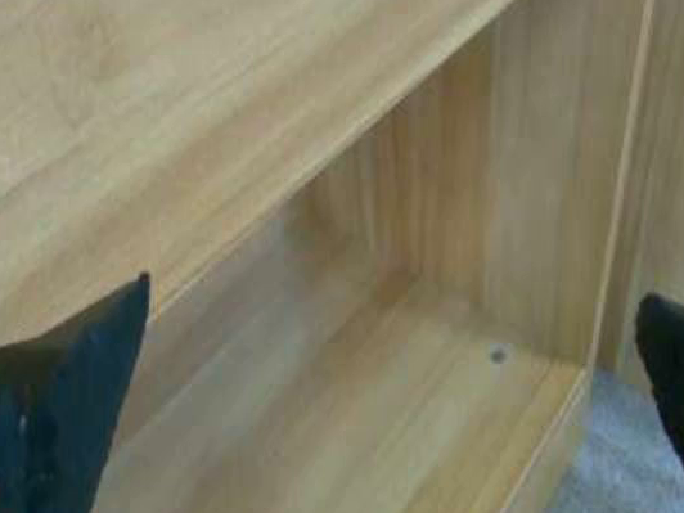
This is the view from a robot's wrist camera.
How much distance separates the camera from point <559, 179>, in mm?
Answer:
522 mm
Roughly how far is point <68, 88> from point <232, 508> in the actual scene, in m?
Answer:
0.36 m
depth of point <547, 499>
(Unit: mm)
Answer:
579 mm
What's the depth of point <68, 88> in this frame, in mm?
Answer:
175 mm
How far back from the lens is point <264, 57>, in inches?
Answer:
9 in
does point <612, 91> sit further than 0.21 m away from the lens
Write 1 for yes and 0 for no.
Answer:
1
